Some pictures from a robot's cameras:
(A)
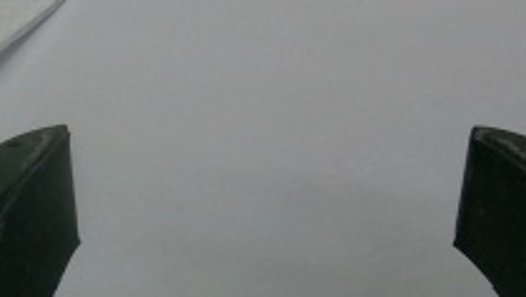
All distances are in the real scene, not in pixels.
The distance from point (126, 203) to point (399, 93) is 109 millimetres.
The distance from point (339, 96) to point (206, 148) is 55 millimetres.
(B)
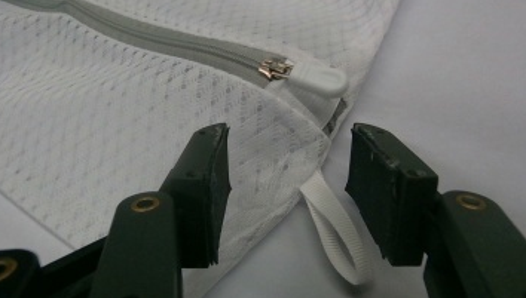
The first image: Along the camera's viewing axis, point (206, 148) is 196 millimetres out.
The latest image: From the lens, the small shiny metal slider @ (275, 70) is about 116 millimetres away.
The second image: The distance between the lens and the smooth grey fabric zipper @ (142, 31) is 165 millimetres.
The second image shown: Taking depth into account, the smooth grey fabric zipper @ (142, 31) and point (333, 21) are 97 millimetres apart.
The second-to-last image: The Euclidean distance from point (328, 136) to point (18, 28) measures 161 millimetres.
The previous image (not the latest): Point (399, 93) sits 210 millimetres from the camera.
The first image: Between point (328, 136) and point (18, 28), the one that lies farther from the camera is point (18, 28).
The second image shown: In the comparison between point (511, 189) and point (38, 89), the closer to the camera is point (511, 189).
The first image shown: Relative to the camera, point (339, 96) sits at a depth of 211 millimetres.
